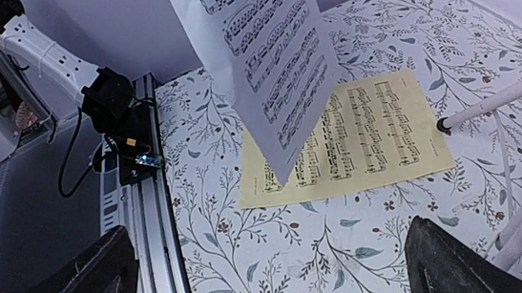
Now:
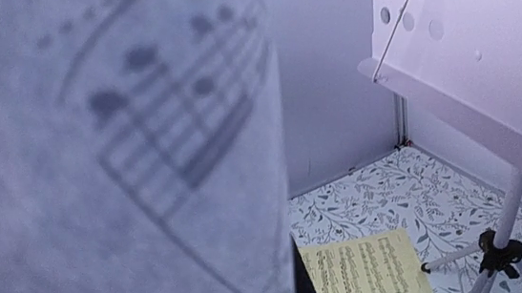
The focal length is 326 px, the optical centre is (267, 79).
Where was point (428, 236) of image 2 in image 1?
[444, 81]
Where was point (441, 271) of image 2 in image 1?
[465, 132]
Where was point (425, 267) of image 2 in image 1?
[443, 125]
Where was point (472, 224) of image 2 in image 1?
[503, 70]
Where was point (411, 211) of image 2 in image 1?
[419, 48]
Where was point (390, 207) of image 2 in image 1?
[391, 43]
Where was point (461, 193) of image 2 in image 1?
[484, 30]
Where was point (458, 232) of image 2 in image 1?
[485, 79]
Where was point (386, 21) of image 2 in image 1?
out of view
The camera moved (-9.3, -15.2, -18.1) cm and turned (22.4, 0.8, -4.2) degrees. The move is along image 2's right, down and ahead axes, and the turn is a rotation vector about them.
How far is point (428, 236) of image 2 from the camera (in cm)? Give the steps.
Same point in image 1: (444, 81)
Lens distortion: too large to triangulate
Estimated depth ≈ 62.1 cm
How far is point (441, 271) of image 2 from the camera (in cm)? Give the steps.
Same point in image 1: (465, 132)
Lens distortion: too large to triangulate
Estimated depth ≈ 51.7 cm
